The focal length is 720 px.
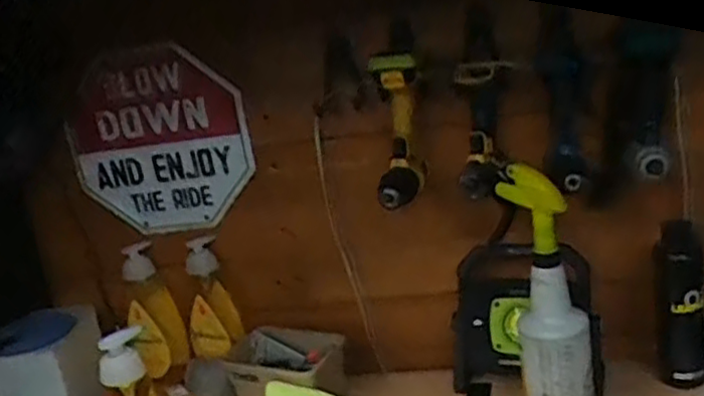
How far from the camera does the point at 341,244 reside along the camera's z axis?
108.2 centimetres

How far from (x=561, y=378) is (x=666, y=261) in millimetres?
200

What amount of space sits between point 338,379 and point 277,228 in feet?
0.816

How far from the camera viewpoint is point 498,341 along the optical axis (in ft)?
3.242

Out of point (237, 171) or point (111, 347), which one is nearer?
point (111, 347)

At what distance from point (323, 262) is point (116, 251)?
0.342 meters

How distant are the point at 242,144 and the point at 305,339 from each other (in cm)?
30.8

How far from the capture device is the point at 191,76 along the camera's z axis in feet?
3.575

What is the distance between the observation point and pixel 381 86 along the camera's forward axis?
3.247 feet

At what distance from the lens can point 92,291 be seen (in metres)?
1.192

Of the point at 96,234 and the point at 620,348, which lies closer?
the point at 620,348

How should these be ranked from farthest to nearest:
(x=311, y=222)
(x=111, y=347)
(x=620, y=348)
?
(x=311, y=222) → (x=620, y=348) → (x=111, y=347)

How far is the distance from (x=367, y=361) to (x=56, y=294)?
0.527 m

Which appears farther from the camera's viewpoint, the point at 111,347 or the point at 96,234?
the point at 96,234

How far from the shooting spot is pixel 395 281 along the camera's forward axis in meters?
1.100

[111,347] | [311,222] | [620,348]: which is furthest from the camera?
[311,222]

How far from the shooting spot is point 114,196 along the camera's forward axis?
115.1 centimetres

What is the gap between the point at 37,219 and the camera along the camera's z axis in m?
1.157

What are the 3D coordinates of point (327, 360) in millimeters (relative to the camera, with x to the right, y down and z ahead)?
(-36, 235, 1036)

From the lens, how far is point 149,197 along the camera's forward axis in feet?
3.755

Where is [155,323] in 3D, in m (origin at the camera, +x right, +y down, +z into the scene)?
(-0.311, 0.198, 1.131)

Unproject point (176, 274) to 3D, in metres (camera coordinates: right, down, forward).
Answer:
(-0.275, 0.120, 1.120)
